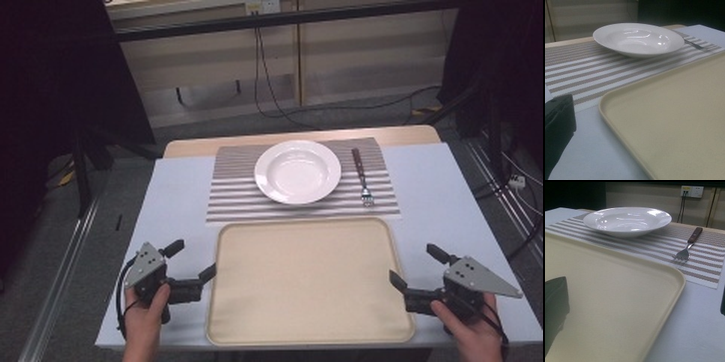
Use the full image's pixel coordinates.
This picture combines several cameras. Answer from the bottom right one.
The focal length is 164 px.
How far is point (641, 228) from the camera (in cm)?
40.8
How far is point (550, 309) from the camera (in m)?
0.071
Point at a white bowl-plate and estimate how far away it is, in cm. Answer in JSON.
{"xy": [627, 219], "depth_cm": 45.6}
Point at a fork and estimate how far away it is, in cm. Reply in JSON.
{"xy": [687, 246], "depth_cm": 32.3}
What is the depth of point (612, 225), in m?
0.428
